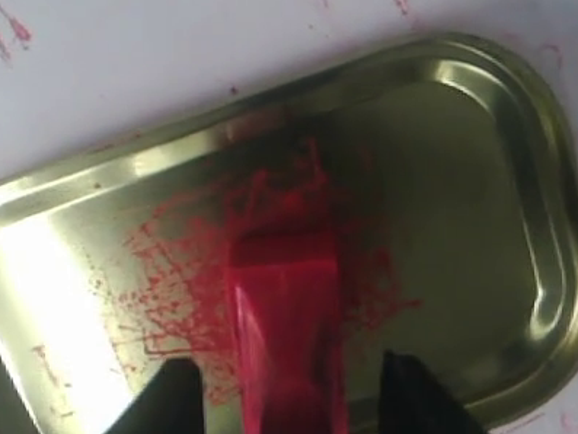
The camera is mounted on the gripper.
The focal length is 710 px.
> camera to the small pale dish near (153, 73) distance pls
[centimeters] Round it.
no small pale dish visible
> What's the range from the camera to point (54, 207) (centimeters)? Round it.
14
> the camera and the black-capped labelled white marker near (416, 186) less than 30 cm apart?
not visible
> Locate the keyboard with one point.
not in the image
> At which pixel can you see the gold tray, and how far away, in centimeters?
(472, 192), 15 cm
